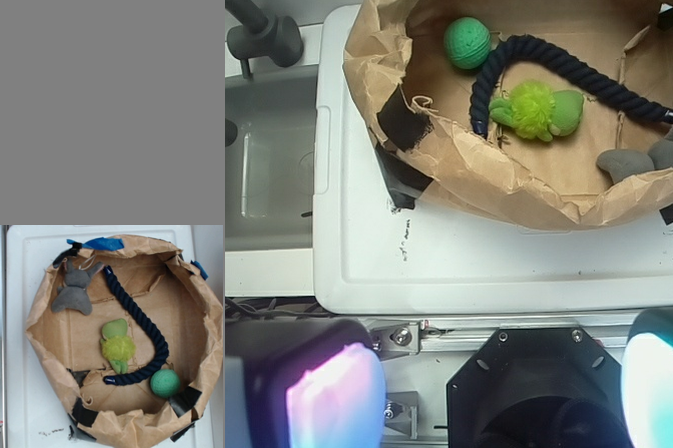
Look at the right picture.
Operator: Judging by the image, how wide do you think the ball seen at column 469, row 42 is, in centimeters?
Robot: around 3.9 cm
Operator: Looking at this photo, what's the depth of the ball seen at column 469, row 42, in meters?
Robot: around 0.264 m
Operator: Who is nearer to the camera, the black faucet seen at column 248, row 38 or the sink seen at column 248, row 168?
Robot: the black faucet
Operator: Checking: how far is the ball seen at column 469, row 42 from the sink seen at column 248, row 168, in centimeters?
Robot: around 29.9 cm
